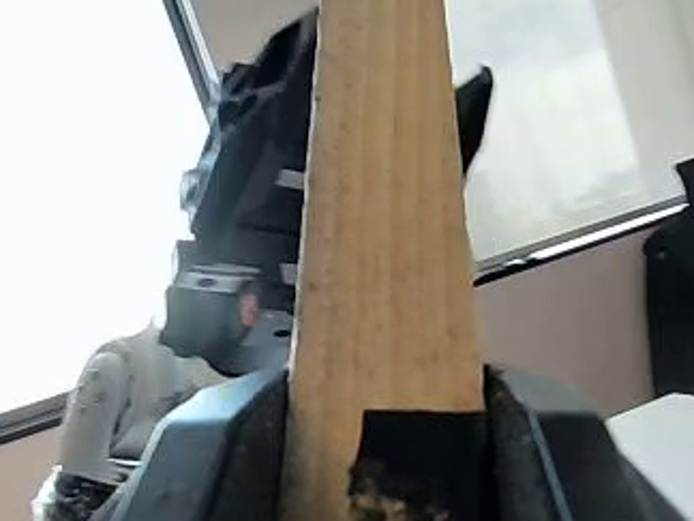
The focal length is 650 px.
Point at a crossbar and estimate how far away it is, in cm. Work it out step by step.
Pixel: (384, 221)
Edge pixels: (298, 276), (471, 265)
Size in the image = sqrt((471 - 298)**2 + (276 - 265)**2) = 173 px
True size ~ 2.8 cm
Distance = focal length * true size / size in the image = 650 * 2.8 / 173 = 10.5 cm
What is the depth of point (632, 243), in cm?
163.4
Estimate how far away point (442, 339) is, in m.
0.096
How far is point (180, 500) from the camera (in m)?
0.067
